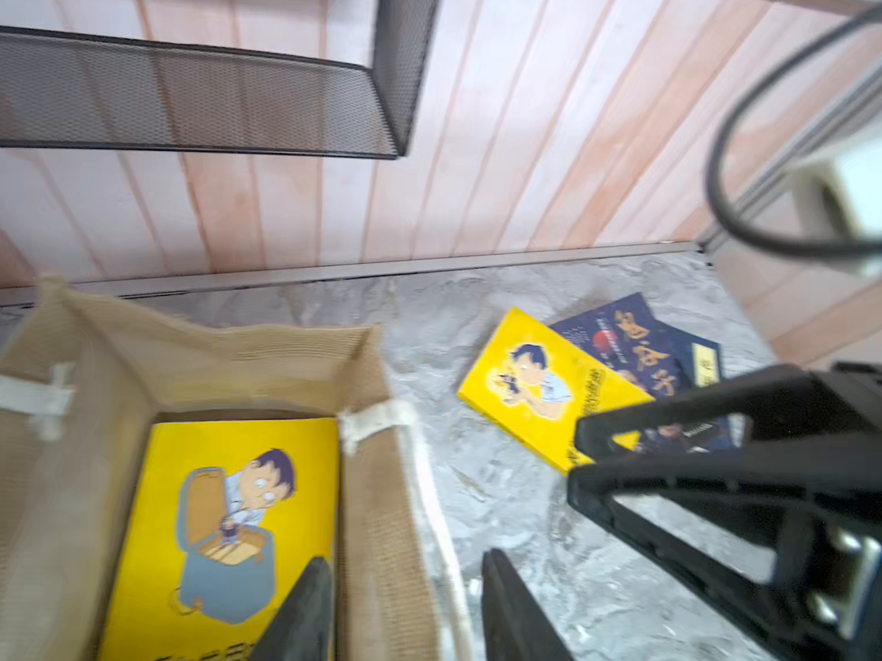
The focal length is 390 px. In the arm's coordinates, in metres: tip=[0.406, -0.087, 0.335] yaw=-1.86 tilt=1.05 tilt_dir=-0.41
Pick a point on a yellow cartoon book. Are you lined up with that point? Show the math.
Yellow cartoon book: at (536, 384)
Going straight down, the gripper lands at: (339, 599)
Error right in the picture ≈ 0.226 m
Error up in the picture ≈ 0.216 m
Picture right, in the arm's axes = (cos(yaw), sin(yaw)) = (cos(-1.86), sin(-1.86)) = (-0.285, -0.958)
Picture up, in the arm's axes = (-sin(yaw), cos(yaw)) = (0.958, -0.285)
Move = error right × picture right + error up × picture up = 0.226 × (-0.285, -0.958) + 0.216 × (0.958, -0.285) = (0.143, -0.278) m
Goal = tip + move = (0.406, -0.087) + (0.143, -0.278) = (0.549, -0.365) m
Distance to move = √(0.143² + (-0.278)²) = 0.313 m
Lined up (within 0.02 m)? 0.313 ≥ 0.02, so no
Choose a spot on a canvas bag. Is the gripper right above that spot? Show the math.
Canvas bag: at (2, 598)
Going straight down, the gripper lands at: (339, 599)
Error right in the picture ≈ -0.151 m
Error up in the picture ≈ -0.003 m
Picture right, in the arm's axes = (cos(yaw), sin(yaw)) = (cos(-1.86), sin(-1.86)) = (-0.285, -0.958)
Picture up, in the arm's axes = (-sin(yaw), cos(yaw)) = (0.958, -0.285)
Move = error right × picture right + error up × picture up = -0.151 × (-0.285, -0.958) + (-0.003) × (0.958, -0.285) = (0.040, 0.146) m
Goal = tip + move = (0.406, -0.087) + (0.040, 0.146) = (0.446, 0.059) m
Distance to move = √(0.040² + 0.146²) = 0.151 m
Lined up (within 0.02 m)? 0.151 ≥ 0.02, so no
